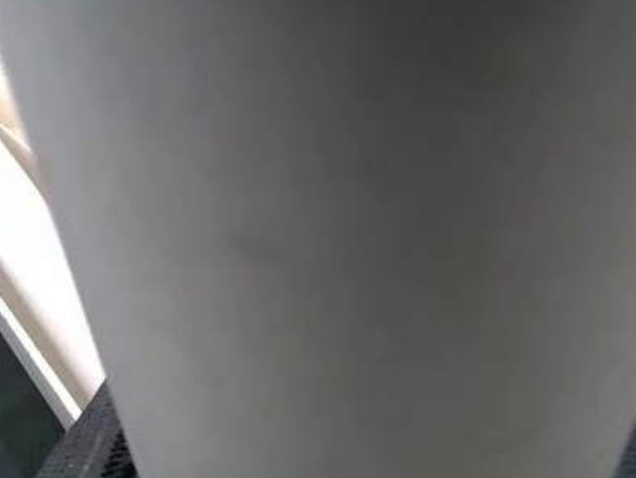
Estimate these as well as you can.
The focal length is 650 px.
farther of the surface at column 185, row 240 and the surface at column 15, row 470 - The surface at column 15, row 470
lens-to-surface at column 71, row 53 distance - 43 millimetres
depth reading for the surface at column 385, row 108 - 40 millimetres
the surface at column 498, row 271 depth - 45 millimetres
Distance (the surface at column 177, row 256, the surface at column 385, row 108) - 18 millimetres
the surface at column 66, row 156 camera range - 48 millimetres
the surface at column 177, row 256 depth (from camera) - 47 millimetres
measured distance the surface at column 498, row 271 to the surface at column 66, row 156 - 32 millimetres
